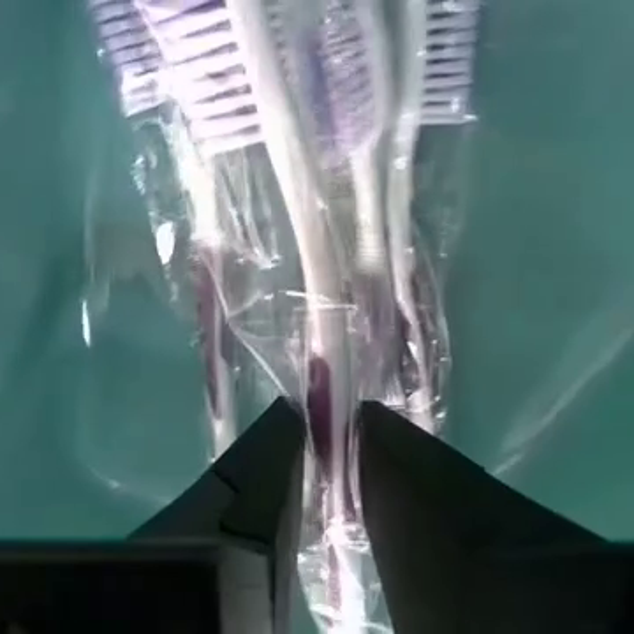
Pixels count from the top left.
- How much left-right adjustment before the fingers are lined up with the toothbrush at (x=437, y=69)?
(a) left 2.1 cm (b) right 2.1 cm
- (b) right 2.1 cm
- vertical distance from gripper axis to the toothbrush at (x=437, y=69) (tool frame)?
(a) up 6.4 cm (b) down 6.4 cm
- (a) up 6.4 cm
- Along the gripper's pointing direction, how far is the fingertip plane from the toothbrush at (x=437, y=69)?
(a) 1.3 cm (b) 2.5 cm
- (b) 2.5 cm
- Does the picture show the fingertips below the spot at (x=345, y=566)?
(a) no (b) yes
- (a) no
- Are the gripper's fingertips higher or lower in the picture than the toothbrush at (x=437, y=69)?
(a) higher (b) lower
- (b) lower
